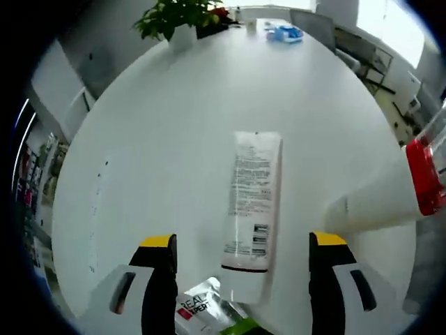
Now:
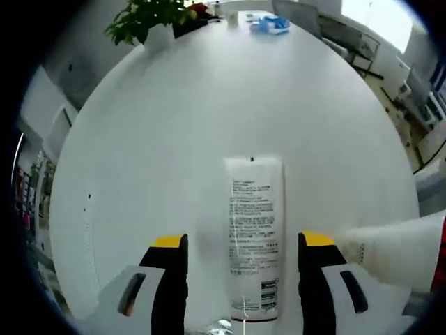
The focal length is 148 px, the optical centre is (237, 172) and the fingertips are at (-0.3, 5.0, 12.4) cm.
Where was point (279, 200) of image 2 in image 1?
[275, 161]
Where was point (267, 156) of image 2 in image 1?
[270, 132]
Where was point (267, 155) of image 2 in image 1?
[270, 132]
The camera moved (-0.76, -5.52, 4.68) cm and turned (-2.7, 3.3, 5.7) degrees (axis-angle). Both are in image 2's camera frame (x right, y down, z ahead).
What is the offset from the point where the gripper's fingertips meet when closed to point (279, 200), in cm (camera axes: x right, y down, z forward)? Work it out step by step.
In image 1: (275, 161)
Lens distortion: small
With the camera's turn undone = (275, 161) rotated by (2.7, -3.3, -5.7) degrees = (265, 151)
Disparity in y = 151 − 200 = -49 px
Pixels from centre = 151 − 172 = -21 px
Depth = (focal length × move down − pixels from centre × move ahead) / disparity = (148 × (-5.52) − (-21) × 4.68) / (-49) = (-816.96 − (-98.28)) / (-49) = -718.68 / (-49) = 14.7 cm
Right of the camera ≈ 4.4 cm
Down from the camera ≈ 2.9 cm
Offset = (right, down, depth) − fingertips = (4.4, 2.9, 14.7) − (-0.3, 5.0, 12.4) = (4.7, -2.1, 2.3) cm
Between the fingers? no
